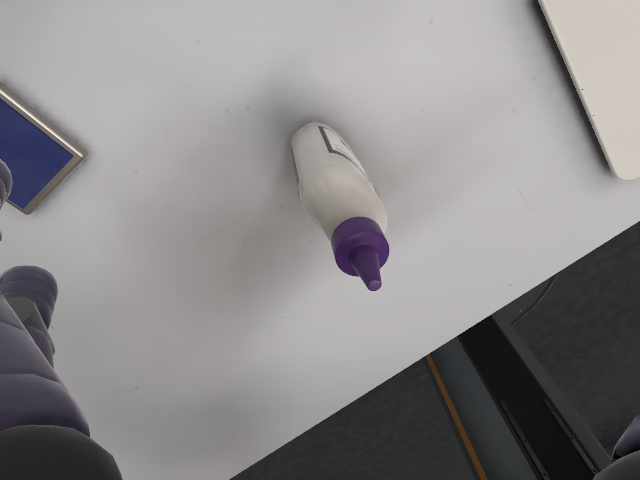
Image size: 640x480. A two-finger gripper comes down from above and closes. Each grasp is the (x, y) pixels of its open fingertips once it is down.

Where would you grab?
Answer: [[288, 246], [428, 254]]

